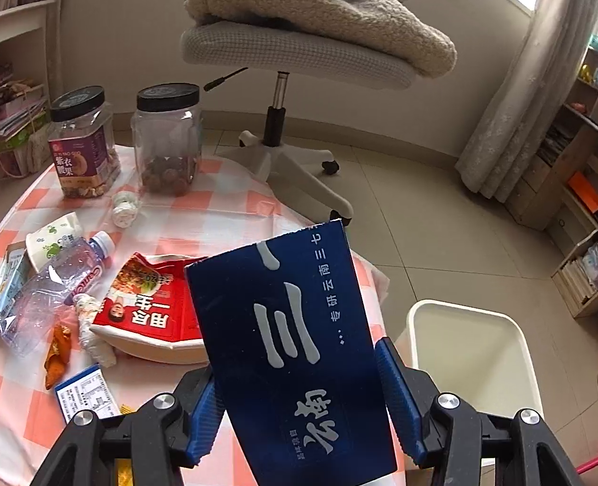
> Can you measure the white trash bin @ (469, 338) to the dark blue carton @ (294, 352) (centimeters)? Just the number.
41.4
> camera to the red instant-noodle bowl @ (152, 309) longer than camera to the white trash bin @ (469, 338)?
no
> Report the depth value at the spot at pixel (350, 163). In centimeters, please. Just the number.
120.0
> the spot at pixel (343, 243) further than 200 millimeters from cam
no
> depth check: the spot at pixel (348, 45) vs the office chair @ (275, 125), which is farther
office chair @ (275, 125)
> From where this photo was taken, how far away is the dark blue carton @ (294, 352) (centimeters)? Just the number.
9.2
